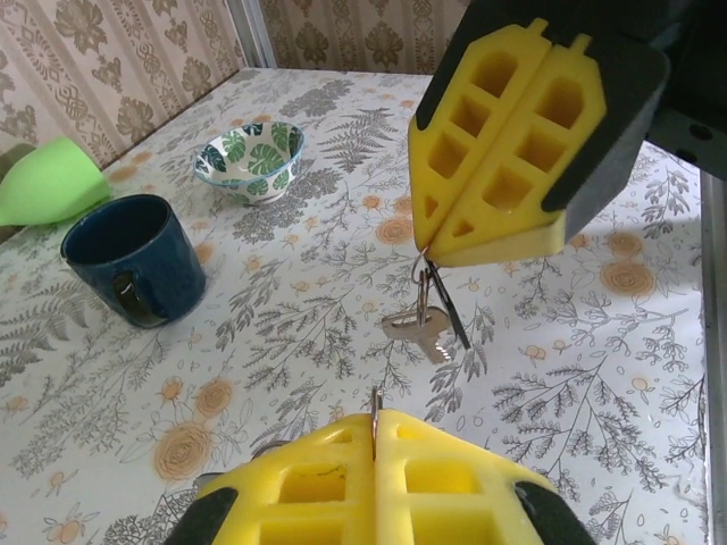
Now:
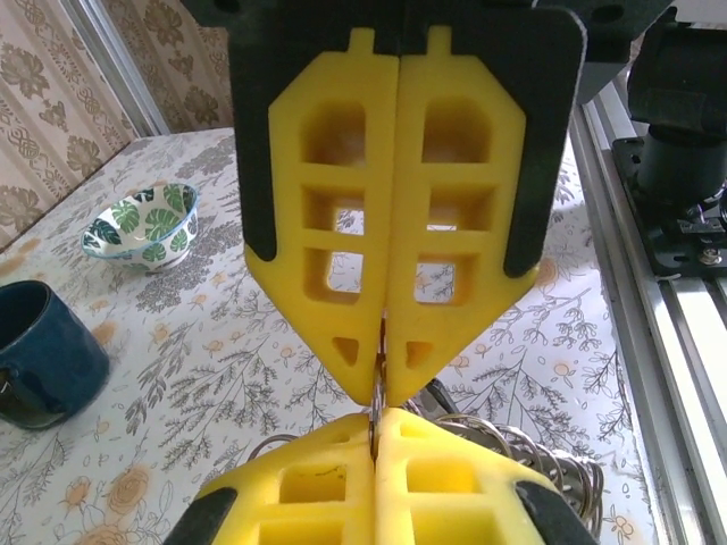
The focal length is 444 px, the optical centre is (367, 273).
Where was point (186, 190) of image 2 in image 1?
[294, 131]
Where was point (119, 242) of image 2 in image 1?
[224, 170]
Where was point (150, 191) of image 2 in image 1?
[259, 126]
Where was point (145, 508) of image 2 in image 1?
[228, 416]
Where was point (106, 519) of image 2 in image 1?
[194, 417]
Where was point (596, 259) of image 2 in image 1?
[701, 281]
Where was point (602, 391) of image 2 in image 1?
[679, 415]
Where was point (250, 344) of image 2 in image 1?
[335, 292]
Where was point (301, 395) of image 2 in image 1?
[377, 350]
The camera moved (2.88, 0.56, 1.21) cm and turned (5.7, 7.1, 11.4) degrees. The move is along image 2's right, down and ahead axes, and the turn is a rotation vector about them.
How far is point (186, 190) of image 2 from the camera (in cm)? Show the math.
In image 1: (294, 131)
Lens distortion: small
With the camera's turn undone = (294, 131) rotated by (-5.7, -7.1, -11.4) degrees = (216, 197)
Parallax in x = 216 - 186 = 30 px
Pixels from centre = 216 - 367 = -151 px
Depth = (focal length * move right - pixels from centre * move ahead) / parallax = (444 * 2.88 - (-151) * 1.21) / 30 = (1278.72 - (-182.71)) / 30 = 1461.43 / 30 = 48.7 cm
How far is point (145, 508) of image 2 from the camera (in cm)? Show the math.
In image 1: (228, 416)
Lens distortion: small
With the camera's turn undone = (228, 416) rotated by (-5.7, -7.1, -11.4) degrees = (197, 507)
Parallax in x = 197 - 145 = 52 px
Pixels from centre = 197 - 367 = -170 px
Depth = (focal length * move right - pixels from centre * move ahead) / parallax = (444 * 2.88 - (-170) * 1.21) / 52 = (1278.72 - (-205.7)) / 52 = 1484.42 / 52 = 28.5 cm
